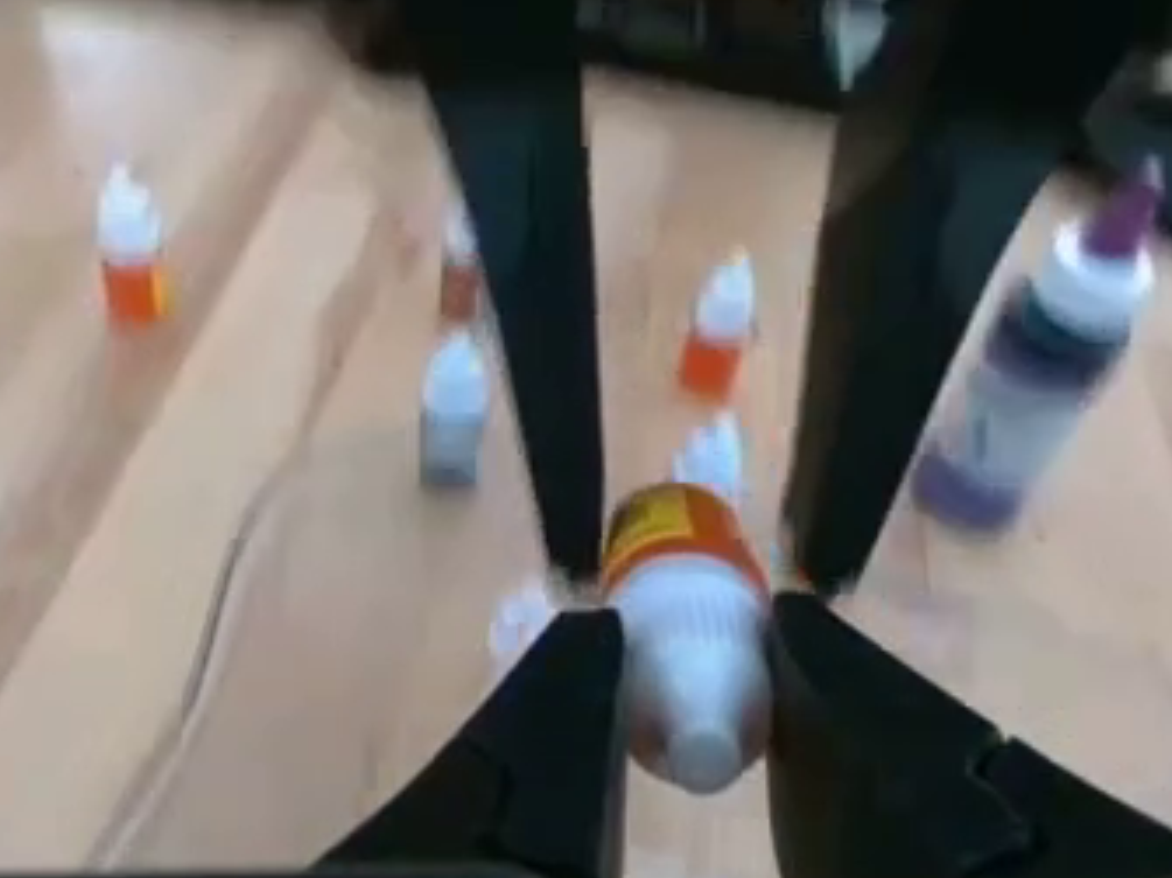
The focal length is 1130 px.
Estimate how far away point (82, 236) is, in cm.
39.4
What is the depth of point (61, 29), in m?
0.486
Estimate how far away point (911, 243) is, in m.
0.121
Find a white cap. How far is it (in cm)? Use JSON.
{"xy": [127, 201], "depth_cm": 35.2}
